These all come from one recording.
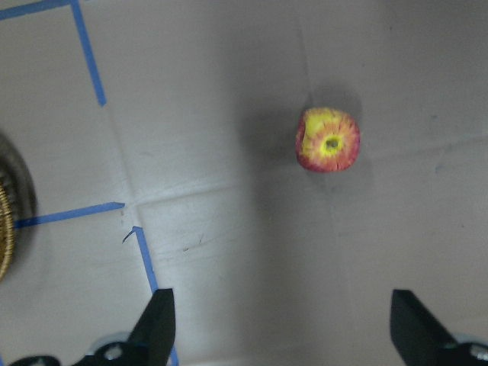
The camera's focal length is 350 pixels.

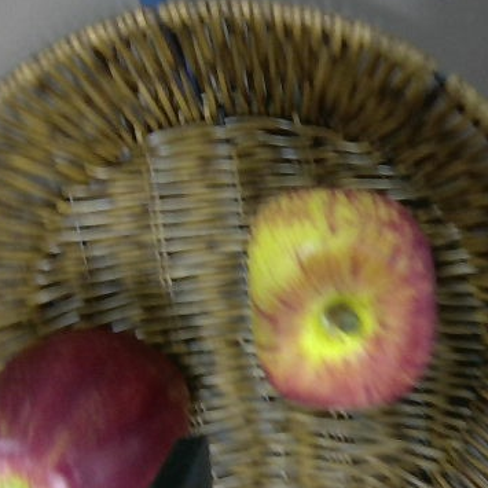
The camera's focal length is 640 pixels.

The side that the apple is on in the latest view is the right.
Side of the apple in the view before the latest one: right.
